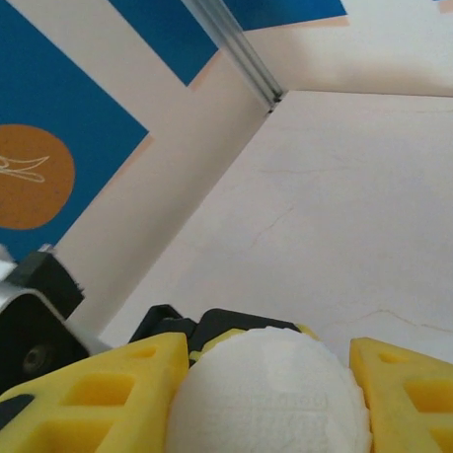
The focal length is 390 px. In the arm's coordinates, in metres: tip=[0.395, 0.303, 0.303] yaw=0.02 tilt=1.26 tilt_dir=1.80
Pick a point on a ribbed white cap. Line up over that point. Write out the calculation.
Ribbed white cap: pixel (269, 379)
Going straight down, the gripper lands at: (270, 354)
Gap right in the image ≈ 0.009 m
Gap up in the image ≈ -0.011 m
Image right, in the arm's axes = (cos(yaw), sin(yaw)) = (cos(0.02), sin(0.02)) = (1.000, 0.020)
Image up, in the arm's axes = (-sin(yaw), cos(yaw)) = (-0.020, 1.000)
Move = gap right · image right + gap up · image up = 0.009 · (1.000, 0.020) + (-0.011) · (-0.020, 1.000) = (0.009, -0.011) m
Target = tip + move = (0.395, 0.303) + (0.009, -0.011) = (0.404, 0.292) m
Distance to move = √(0.009² + (-0.011)²) = 0.014 m
Already lined up (within 0.02 m)? 0.014 < 0.02, so yes
